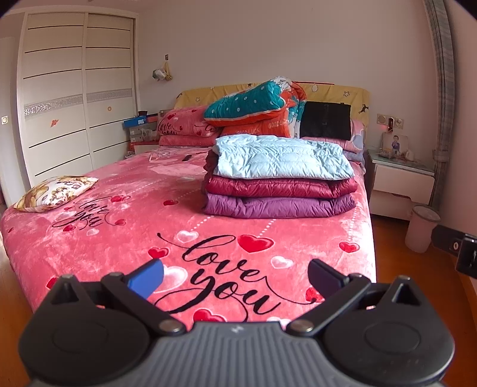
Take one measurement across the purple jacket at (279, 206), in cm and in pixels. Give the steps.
Real size ≈ 6.2 cm
Edges: (279, 218), (280, 197)
Size in pixels = √((280 - 279)² + (218 - 197)²) = 21 px
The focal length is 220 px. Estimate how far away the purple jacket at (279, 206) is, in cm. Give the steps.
Distance from the camera = focal length × real size / size in pixels = 220 × 6.2 / 21 = 65.0 cm
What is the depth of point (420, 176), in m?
1.148
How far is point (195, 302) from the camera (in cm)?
37.8
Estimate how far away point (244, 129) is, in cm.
147.4
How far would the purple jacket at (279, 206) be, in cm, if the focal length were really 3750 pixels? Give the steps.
Distance from the camera = focal length × real size / size in pixels = 3750 × 6.2 / 21 = 1107.1 cm
